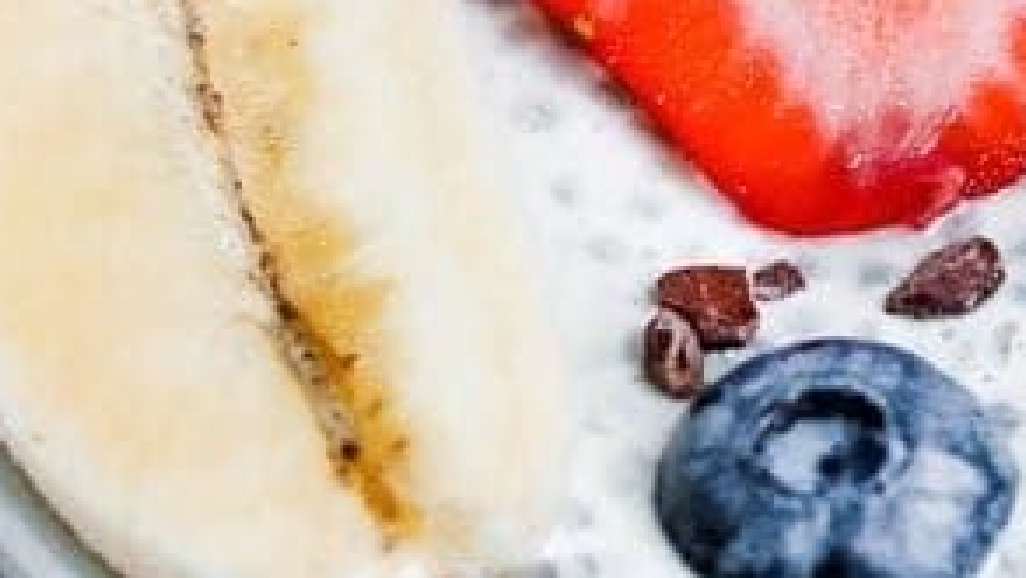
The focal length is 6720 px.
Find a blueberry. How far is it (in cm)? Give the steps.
Location: (835, 485)
Edges: (656, 485), (1013, 485)
Size in pixels = 1013 - 656 = 357 px
True size ≈ 1.3 cm
Depth = focal length · true size / size in pixels = 6720 · 1.3 / 357 = 24.5 cm
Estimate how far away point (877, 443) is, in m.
0.252
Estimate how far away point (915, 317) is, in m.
0.259
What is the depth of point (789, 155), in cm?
26.3
